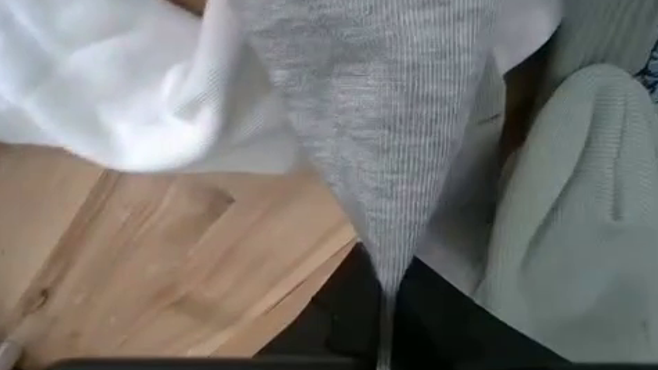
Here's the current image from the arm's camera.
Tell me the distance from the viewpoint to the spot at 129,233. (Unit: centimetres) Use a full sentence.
Along the camera's viewing axis, the spot at 129,233 is 18.4 cm out.
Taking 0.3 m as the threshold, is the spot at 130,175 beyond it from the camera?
No.
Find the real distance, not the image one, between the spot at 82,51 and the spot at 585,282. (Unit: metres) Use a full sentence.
The real-world distance between the spot at 82,51 and the spot at 585,282 is approximately 0.175 m.
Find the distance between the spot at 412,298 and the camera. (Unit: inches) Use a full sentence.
The spot at 412,298 is at a depth of 2.9 in.
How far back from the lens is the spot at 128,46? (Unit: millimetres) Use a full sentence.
The distance from the camera to the spot at 128,46 is 131 mm.
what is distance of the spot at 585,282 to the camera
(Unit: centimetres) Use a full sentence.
Along the camera's viewing axis, the spot at 585,282 is 15.0 cm out.
